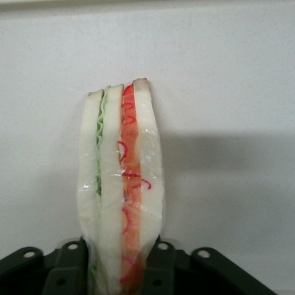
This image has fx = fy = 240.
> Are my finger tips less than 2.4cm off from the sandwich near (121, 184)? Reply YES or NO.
NO
